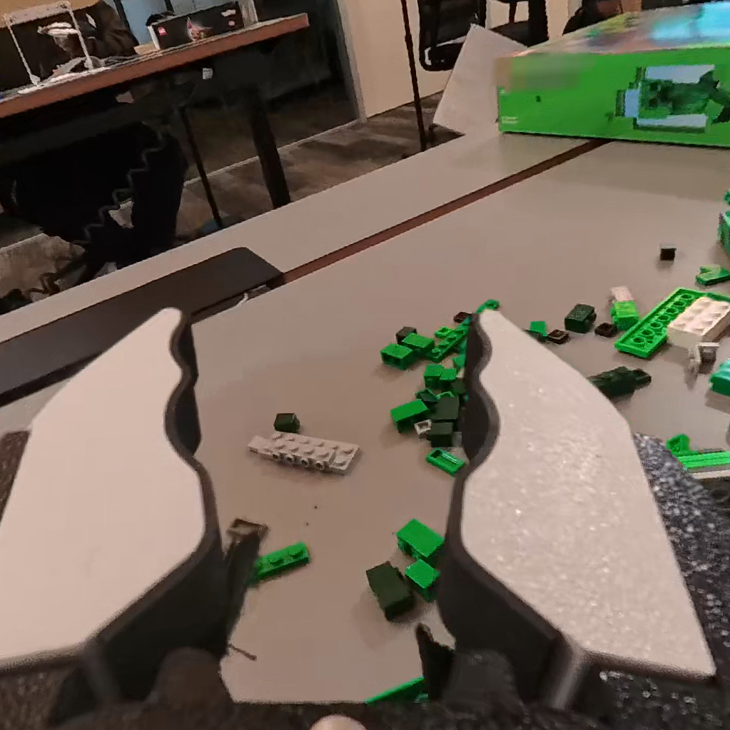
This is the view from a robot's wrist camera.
estimated depth of the green lego box at (685, 91): 0.480 m
measured depth of the grey table at (388, 247): 0.453 m
viewer distance to the small grey plate at (303, 453): 0.264 m
